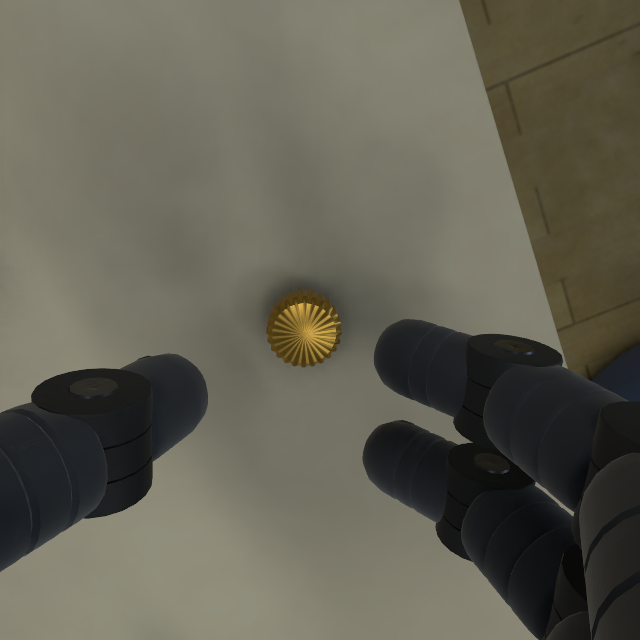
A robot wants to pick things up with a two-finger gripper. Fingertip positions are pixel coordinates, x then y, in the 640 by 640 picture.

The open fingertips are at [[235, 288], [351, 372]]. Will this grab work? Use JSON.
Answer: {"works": true}

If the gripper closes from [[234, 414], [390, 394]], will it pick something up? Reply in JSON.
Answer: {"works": false, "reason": "misses"}

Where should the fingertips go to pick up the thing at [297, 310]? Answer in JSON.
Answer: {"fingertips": [[241, 327], [365, 320]]}

